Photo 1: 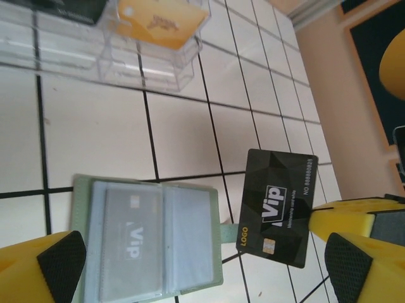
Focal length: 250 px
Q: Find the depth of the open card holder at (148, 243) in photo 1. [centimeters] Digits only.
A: 22.1
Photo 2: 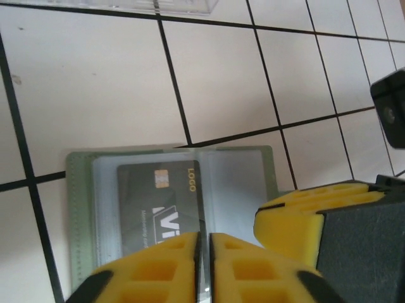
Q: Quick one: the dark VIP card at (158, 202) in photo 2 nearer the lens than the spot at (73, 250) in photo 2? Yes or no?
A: no
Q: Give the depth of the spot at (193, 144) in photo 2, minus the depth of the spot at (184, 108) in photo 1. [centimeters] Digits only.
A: -12.1
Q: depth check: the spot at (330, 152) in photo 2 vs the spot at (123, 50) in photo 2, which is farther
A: spot at (330, 152) in photo 2
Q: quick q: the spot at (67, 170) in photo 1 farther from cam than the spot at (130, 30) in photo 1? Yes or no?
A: no
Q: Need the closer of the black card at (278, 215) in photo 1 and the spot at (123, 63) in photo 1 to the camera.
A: black card at (278, 215) in photo 1
